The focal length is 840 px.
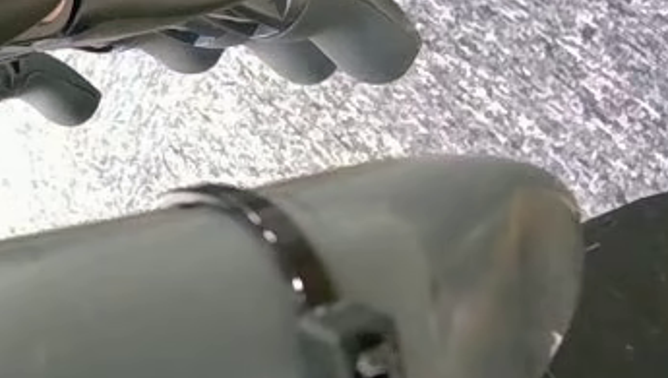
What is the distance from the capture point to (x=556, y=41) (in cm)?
87.4

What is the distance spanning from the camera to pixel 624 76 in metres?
0.822

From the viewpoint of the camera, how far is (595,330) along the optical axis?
12.7cm

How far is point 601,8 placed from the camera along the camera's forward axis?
848 millimetres
